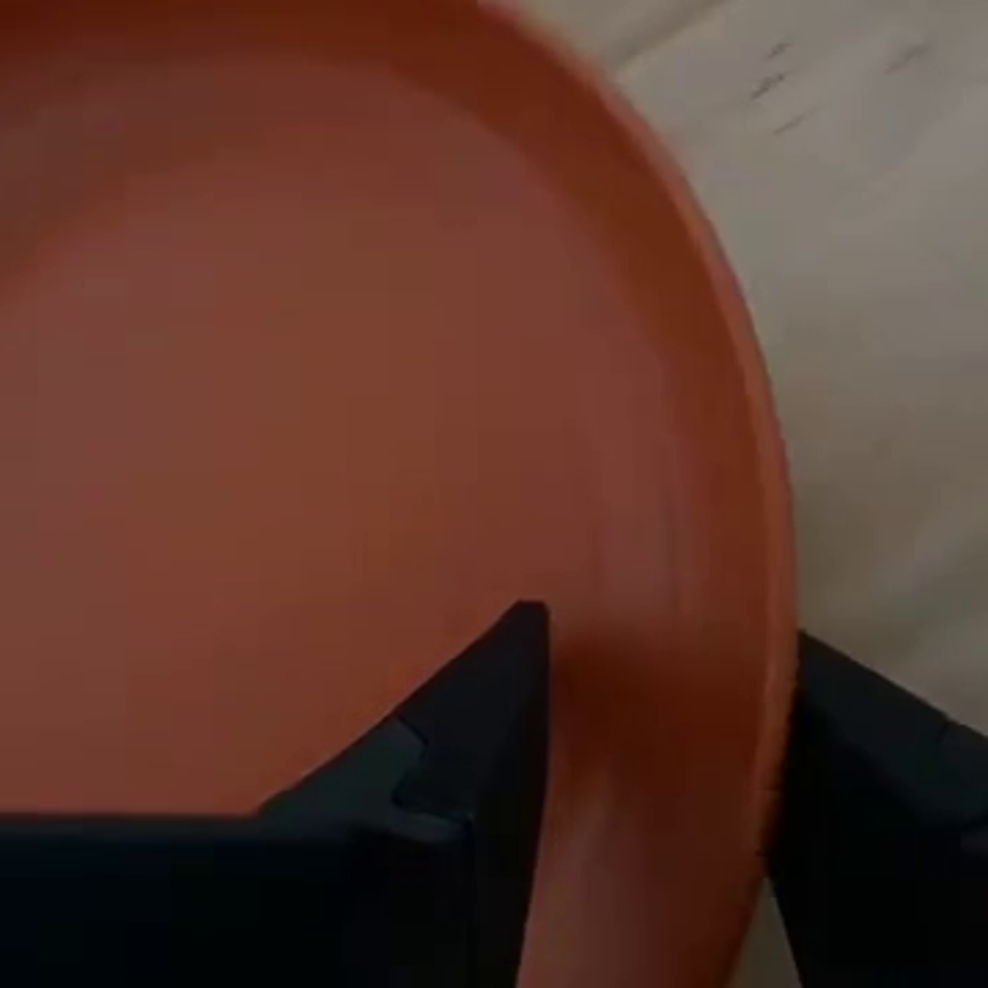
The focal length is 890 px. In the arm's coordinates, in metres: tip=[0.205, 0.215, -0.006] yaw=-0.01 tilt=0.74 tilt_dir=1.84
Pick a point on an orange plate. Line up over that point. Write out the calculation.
Orange plate: at (226, 366)
Spot straight below the gripper: (654, 659)
Error right in the image ~ -0.062 m
Error up in the image ~ 0.046 m
Image right, in the arm's axes = (cos(yaw), sin(yaw)) = (cos(-0.01), sin(-0.01)) = (1.000, -0.010)
Image up, in the arm's axes = (-sin(yaw), cos(yaw)) = (0.010, 1.000)
Move = error right * image right + error up * image up = -0.062 * (1.000, -0.010) + 0.046 * (0.010, 1.000) = (-0.062, 0.047) m
New position = tip + move = (0.205, 0.215) + (-0.062, 0.047) = (0.143, 0.262) m
Distance to move = sqrt((-0.062)**2 + 0.047**2) = 0.078 m
Lined up to begin with (within 0.02 m)? 0.078 >= 0.02, so no
